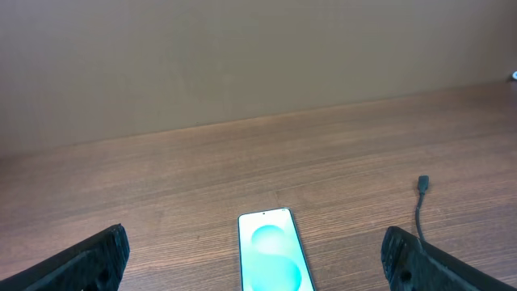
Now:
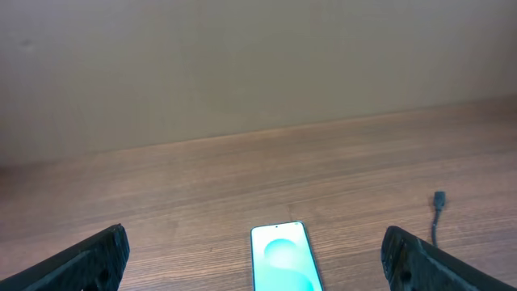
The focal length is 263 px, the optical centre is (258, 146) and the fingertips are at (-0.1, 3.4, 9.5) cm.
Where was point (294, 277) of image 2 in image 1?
[281, 262]
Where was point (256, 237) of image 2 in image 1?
[243, 224]
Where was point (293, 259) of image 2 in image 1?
[280, 244]
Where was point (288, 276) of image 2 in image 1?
[276, 262]
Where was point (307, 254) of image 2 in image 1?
[294, 239]
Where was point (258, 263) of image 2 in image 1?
[246, 249]
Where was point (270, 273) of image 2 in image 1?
[257, 259]
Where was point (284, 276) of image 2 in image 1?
[272, 262]
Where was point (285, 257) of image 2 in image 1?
[272, 243]
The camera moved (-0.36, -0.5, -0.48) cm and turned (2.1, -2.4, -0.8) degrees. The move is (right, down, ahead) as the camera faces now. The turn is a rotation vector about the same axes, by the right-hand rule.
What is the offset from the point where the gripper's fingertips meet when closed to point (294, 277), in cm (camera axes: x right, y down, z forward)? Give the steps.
Same point in image 1: (281, 262)
Lens distortion: small
Corrected for the turn = (281, 262) rotated by (-2.1, 2.4, 0.8) degrees = (291, 275)
Parallax in x = 291 - 294 = -3 px, too small to triangulate
Estimated depth: about 27.4 cm
Right of the camera: about 3.7 cm
Down from the camera: about 13.8 cm
From the fingertips = (right, down, depth) - fingertips = (3.7, 13.8, 27.4) - (-0.1, 3.4, 9.5) = (3.8, 10.4, 17.9) cm
Between the fingers? no
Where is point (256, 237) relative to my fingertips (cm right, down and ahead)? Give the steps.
Same point in image 1: (243, 224)
Lens distortion: small
Corrected for the turn = (243, 224) rotated by (-2.1, 2.4, 0.8) degrees = (253, 234)
Parallax in x = 253 - 256 = -3 px, too small to triangulate
Estimated depth: about 32.8 cm
Right of the camera = (x - centre x) * depth / focal length = (256 - 258) * 32.8 / 263 = -0.2 cm
Down from the camera = (y - centre y) * depth / focal length = (237 - 146) * 32.8 / 263 = 11.3 cm
From the fingertips = (right, down, depth) - fingertips = (-0.2, 11.3, 32.8) - (-0.1, 3.4, 9.5) = (-0.1, 7.9, 23.3) cm
Between the fingers? no
